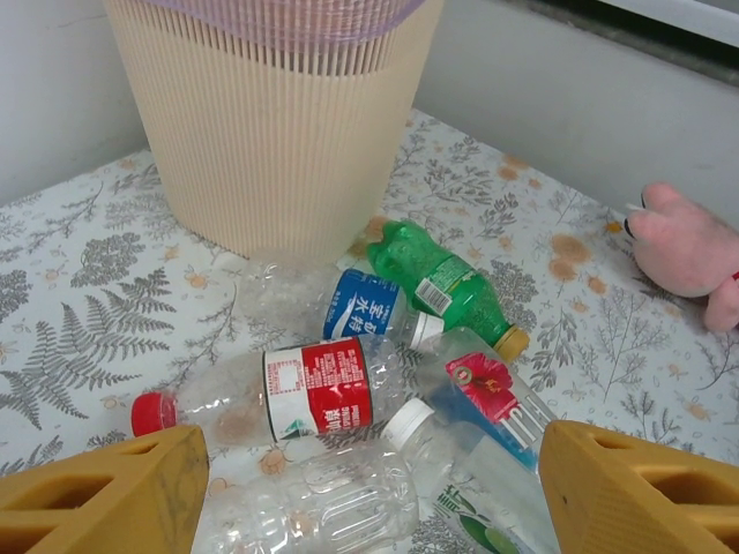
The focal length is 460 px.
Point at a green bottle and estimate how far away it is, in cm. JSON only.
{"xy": [442, 285], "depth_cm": 37.4}
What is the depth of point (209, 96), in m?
0.313
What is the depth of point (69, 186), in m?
0.467
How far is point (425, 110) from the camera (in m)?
0.830
